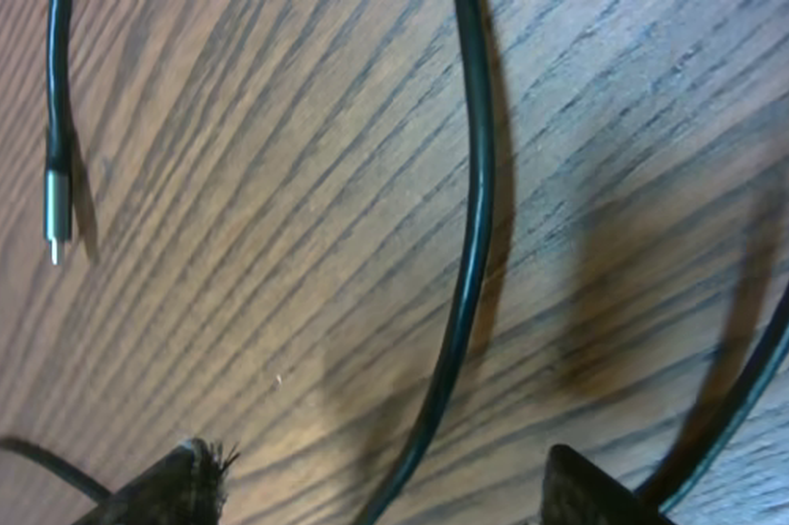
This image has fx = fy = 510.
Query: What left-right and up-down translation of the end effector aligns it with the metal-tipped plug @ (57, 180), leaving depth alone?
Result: 4.2 inches to the left, 1.3 inches up
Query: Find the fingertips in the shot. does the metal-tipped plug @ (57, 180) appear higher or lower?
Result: Higher
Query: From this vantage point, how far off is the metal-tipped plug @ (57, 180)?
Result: Approximately 6.4 inches
